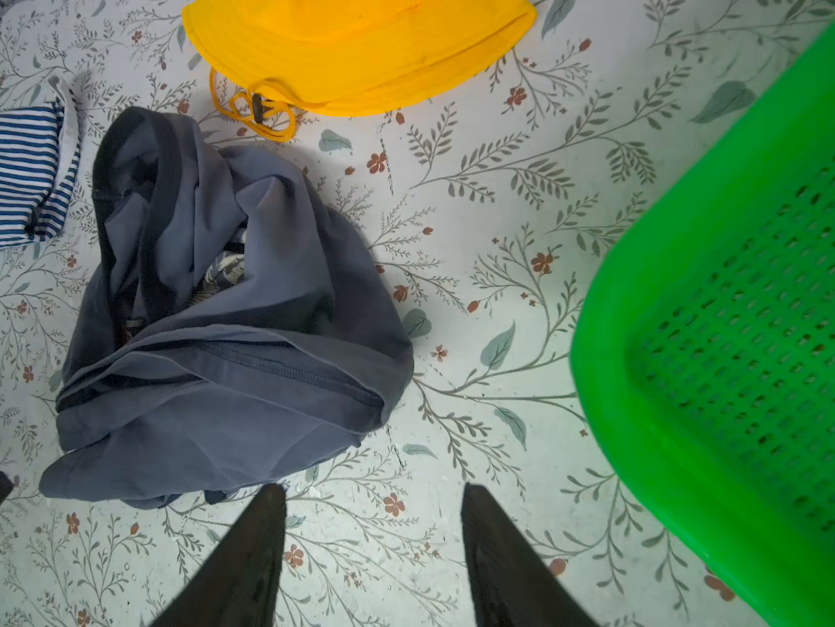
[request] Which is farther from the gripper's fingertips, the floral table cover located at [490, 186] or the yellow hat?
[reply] yellow hat
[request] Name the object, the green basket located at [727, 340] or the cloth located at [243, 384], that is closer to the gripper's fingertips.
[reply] cloth
